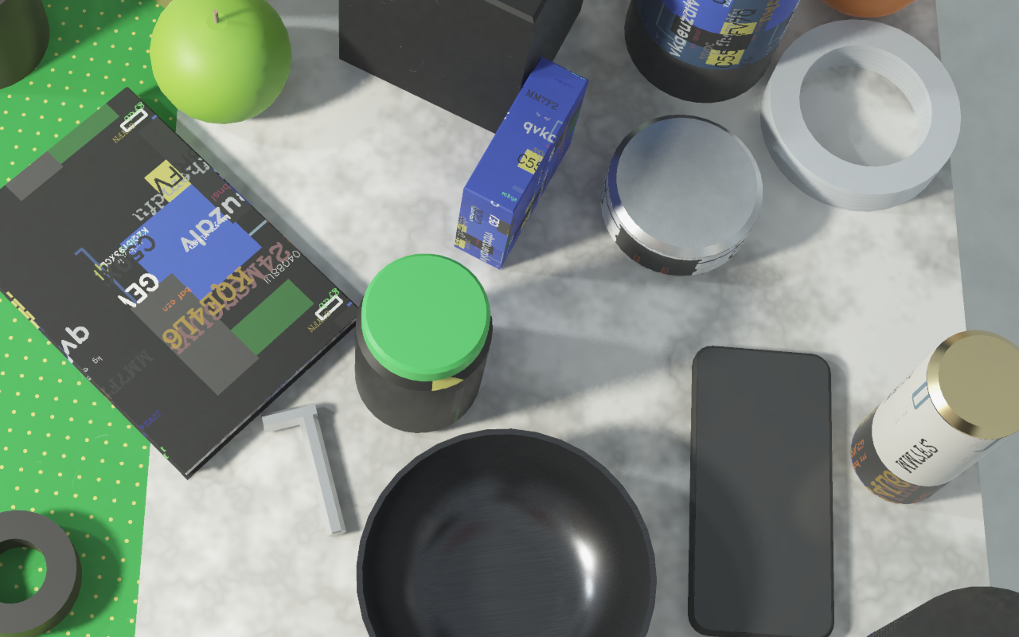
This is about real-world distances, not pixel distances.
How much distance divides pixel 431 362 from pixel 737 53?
25.9 centimetres

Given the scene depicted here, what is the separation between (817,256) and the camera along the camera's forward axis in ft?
3.097

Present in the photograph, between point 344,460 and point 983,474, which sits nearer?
point 344,460

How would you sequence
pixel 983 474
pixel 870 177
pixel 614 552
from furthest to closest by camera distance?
pixel 983 474 > pixel 870 177 > pixel 614 552

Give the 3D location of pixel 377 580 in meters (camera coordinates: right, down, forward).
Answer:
(-0.065, 0.129, 0.833)

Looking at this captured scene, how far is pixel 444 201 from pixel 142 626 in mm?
278

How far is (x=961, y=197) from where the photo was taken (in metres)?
1.677

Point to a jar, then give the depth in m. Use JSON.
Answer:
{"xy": [422, 342], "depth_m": 0.801}

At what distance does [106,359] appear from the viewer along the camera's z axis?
2.857 ft

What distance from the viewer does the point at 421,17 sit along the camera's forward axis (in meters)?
0.873

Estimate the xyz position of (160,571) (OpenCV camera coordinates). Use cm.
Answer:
(-17.5, 12.7, 85.1)

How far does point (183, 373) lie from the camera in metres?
0.872

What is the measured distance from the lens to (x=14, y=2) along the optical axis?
2.874 feet

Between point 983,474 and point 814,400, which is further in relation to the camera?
point 983,474

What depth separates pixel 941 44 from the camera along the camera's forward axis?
1736 millimetres

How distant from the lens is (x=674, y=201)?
90.8 cm

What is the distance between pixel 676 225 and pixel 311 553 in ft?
0.844

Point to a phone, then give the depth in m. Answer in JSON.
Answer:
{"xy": [760, 494], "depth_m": 0.885}

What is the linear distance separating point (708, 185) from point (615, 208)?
0.052 m
